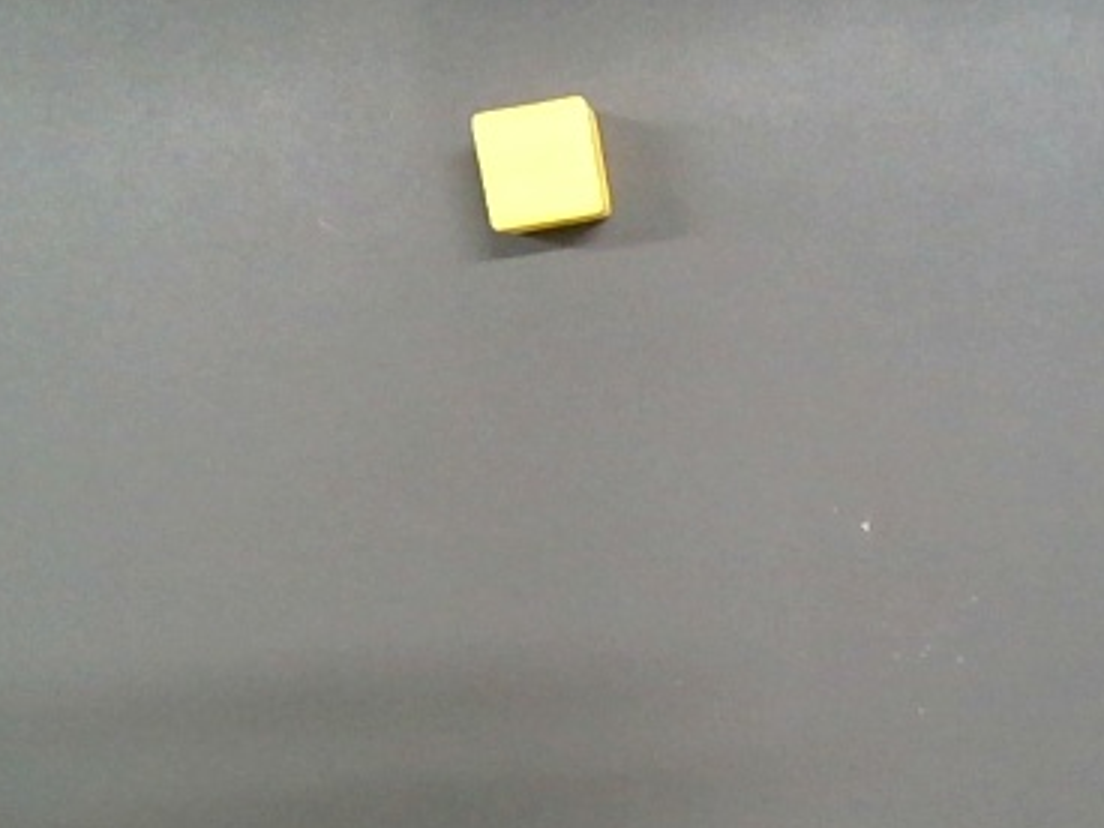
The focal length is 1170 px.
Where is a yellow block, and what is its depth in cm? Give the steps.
Pixel: (544, 178)
Edge pixels: (480, 176), (601, 154)
Apparent size = √((601 - 480)² + (176 - 154)²) = 123 px
Actual size ≈ 5.3 cm
Depth = focal length · actual size / apparent size = 1170 · 5.3 / 123 = 50.4 cm
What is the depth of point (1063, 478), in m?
0.57
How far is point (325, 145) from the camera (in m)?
0.55
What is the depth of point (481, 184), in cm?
55.1
